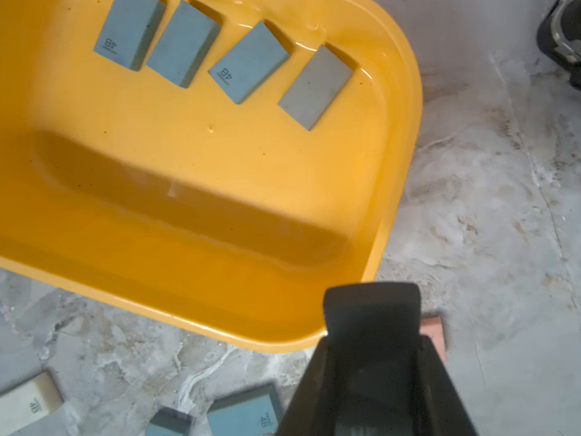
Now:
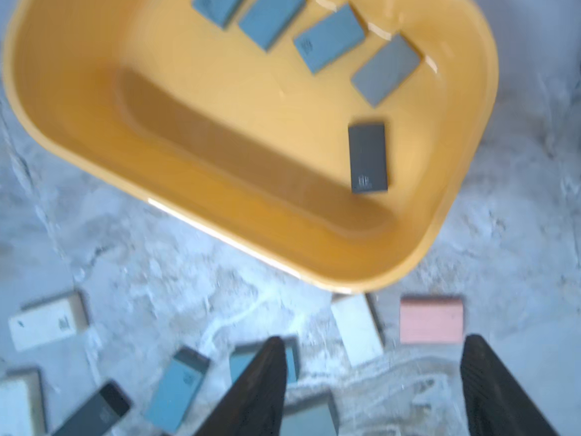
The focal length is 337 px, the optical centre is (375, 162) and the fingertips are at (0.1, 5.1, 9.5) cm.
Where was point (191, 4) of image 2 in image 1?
[95, 50]
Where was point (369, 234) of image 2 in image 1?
[326, 266]
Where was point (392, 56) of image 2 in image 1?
[320, 71]
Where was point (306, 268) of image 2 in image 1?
[247, 331]
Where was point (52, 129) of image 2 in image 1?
out of view
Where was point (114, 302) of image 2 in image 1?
[84, 374]
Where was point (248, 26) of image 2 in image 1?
[160, 64]
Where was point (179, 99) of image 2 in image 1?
[104, 153]
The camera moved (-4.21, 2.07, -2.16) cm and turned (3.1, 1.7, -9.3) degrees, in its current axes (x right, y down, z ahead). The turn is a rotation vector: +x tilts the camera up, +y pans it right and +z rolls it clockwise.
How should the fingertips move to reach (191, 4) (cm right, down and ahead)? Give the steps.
In image 1: (95, 50)
Lens distortion: small
Corrected for the turn = (95, 50) rotated by (-3.1, -1.7, 9.3) degrees = (104, 23)
Shift in x = 104 - 191 = -87 px
Pixels from centre = 104 - 375 = -271 px
Depth = (focal length * move right - pixels from centre * move ahead) / shift = (337 * (-4.21) - (-271) * (-2.16)) / (-87) = (-1418.77 - 585.36) / (-87) = -2004.13 / (-87) = 23.0 cm
Right of the camera: about -12.5 cm
Down from the camera: about -10.1 cm
From the fingertips = (right, down, depth) - fingertips = (-12.5, -10.1, 23.0) - (0.1, 5.1, 9.5) = (-12.6, -15.2, 13.5) cm
Between the fingers? no
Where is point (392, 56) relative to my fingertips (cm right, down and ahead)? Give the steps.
In image 1: (320, 71)
Lens distortion: small
Corrected for the turn = (320, 71) rotated by (-3.1, -1.7, 9.3) degrees = (324, 81)
Shift in x = 324 - 392 = -68 px
Pixels from centre = 324 - 375 = -51 px
Depth = (focal length * move right - pixels from centre * move ahead) / shift = (337 * (-4.21) - (-51) * (-2.16)) / (-68) = (-1418.77 - 110.16) / (-68) = -1528.93 / (-68) = 22.5 cm
Right of the camera: about 1.1 cm
Down from the camera: about -6.6 cm
From the fingertips = (right, down, depth) - fingertips = (1.1, -6.6, 22.5) - (0.1, 5.1, 9.5) = (1.0, -11.7, 13.0) cm
Between the fingers? no
